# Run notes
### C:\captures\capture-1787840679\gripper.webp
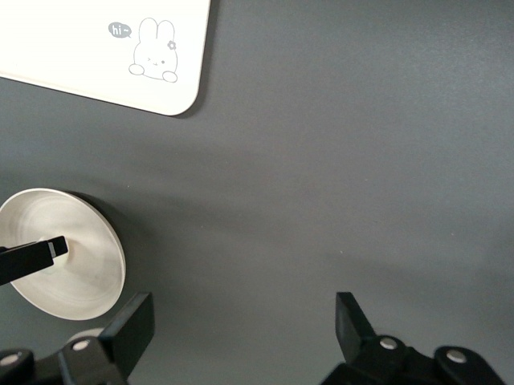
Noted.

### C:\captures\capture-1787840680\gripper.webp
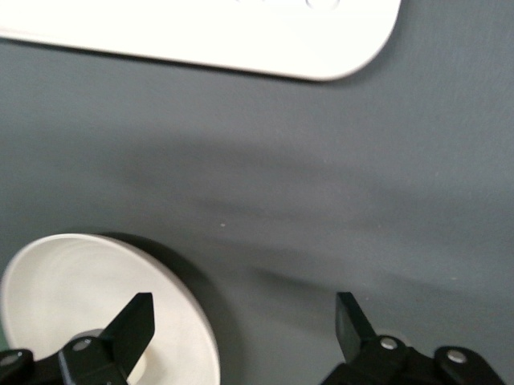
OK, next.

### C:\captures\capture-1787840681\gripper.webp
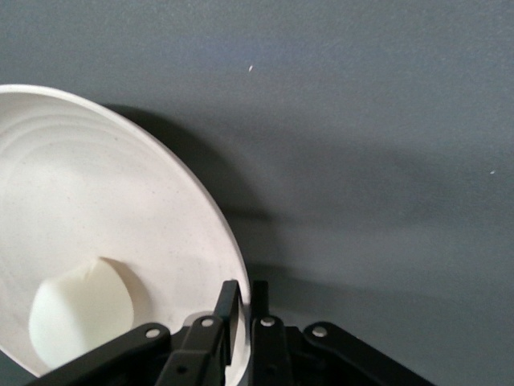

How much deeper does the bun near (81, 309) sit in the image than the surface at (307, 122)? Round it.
3 centimetres
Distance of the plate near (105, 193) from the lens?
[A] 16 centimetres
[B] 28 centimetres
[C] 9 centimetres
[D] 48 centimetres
A
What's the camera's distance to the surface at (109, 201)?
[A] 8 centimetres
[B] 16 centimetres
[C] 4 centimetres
B
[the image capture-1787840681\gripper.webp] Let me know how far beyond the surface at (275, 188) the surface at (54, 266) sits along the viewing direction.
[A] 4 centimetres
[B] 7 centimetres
A
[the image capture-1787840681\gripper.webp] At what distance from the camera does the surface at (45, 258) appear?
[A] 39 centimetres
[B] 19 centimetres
B
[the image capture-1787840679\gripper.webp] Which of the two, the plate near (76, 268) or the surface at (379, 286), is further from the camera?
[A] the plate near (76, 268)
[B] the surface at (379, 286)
A
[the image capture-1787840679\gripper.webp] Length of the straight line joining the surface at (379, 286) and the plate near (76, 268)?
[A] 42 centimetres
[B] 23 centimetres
A
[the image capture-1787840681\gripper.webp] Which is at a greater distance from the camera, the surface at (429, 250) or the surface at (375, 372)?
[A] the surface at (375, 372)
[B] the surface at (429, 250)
B
